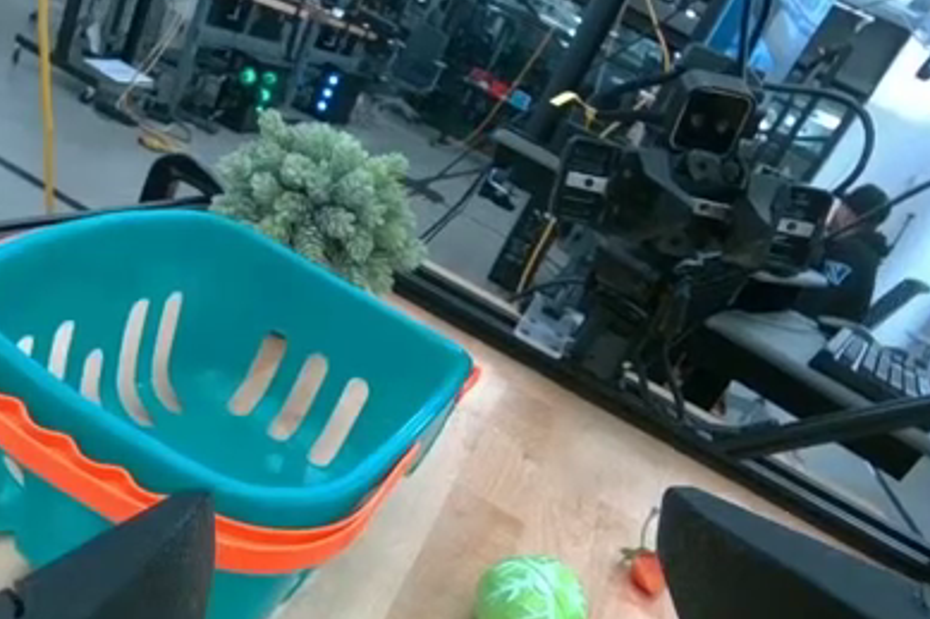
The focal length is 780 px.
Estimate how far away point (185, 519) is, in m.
0.093
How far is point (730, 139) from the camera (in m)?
0.536
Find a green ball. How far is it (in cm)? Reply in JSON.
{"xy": [529, 605], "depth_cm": 34.0}
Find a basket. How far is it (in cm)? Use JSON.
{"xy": [89, 443], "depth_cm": 22.2}
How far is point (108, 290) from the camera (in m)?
0.345
